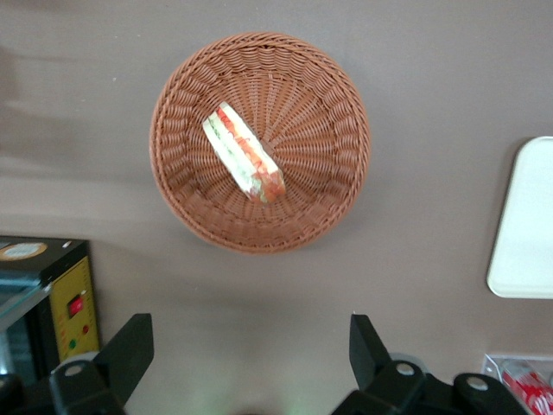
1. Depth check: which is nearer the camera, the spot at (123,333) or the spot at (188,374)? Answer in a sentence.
Of the spot at (123,333) and the spot at (188,374), the shallower in depth is the spot at (123,333).
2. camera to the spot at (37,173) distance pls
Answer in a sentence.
The spot at (37,173) has a depth from the camera of 51.1 centimetres.
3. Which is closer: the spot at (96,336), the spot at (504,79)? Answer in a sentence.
Depth-wise, of the spot at (96,336) and the spot at (504,79), the nearer is the spot at (504,79).
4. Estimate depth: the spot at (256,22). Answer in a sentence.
From the lens, the spot at (256,22) is about 45.2 centimetres away.
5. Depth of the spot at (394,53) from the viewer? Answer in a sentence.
The distance between the lens and the spot at (394,53) is 46.2 centimetres.
